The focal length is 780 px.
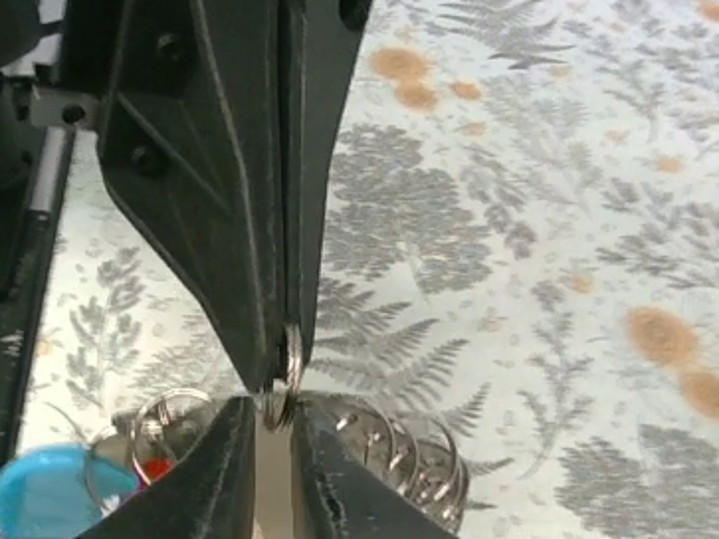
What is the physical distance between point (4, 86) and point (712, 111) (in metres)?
0.484

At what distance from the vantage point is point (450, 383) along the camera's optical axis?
0.397 m

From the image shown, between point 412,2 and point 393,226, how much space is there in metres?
0.271

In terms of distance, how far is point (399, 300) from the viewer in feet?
1.416

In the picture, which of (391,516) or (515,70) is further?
(515,70)

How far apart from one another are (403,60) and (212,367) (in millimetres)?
314

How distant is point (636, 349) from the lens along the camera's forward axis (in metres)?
0.429

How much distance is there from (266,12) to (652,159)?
0.444 metres

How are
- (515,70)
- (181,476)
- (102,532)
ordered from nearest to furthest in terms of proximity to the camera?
(102,532)
(181,476)
(515,70)

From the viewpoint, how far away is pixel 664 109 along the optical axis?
592 mm

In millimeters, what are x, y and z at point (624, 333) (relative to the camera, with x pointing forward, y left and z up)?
(436, -143, -36)

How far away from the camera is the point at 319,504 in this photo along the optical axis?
93 mm

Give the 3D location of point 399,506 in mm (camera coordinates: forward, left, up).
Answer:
(93, -5, -29)

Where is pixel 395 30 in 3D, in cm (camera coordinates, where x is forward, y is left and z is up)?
(62.6, -2.6, 18.6)

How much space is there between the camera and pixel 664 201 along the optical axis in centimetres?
51.9

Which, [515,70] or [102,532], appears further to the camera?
[515,70]

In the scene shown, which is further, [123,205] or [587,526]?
[587,526]

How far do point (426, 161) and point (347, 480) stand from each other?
1.413 ft

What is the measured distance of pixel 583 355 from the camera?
0.422 metres

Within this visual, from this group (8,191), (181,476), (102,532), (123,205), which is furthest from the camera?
(8,191)

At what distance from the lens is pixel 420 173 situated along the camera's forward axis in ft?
1.671

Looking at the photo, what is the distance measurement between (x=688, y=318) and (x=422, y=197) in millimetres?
166

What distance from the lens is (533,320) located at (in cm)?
43.4
